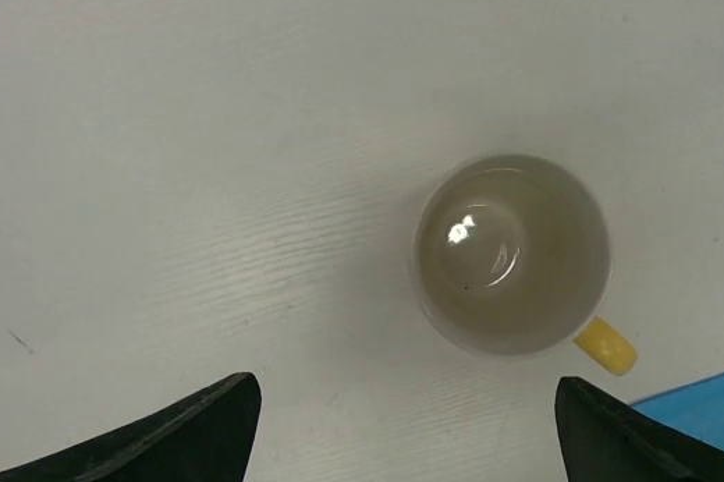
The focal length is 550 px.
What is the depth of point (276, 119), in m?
0.286
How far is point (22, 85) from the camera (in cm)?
27.6
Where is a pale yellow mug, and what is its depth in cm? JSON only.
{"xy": [511, 255], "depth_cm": 30.3}
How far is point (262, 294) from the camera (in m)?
0.301
